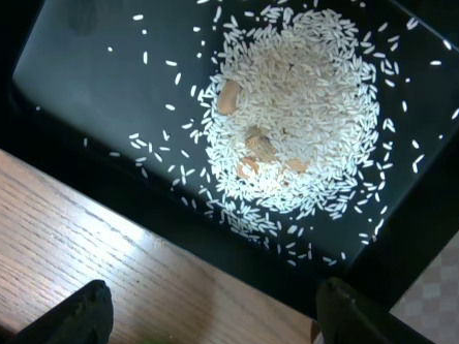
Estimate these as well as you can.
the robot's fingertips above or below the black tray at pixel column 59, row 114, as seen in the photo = below
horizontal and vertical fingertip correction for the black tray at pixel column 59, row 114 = left: 4 in, up: 1 in
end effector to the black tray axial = 5 in
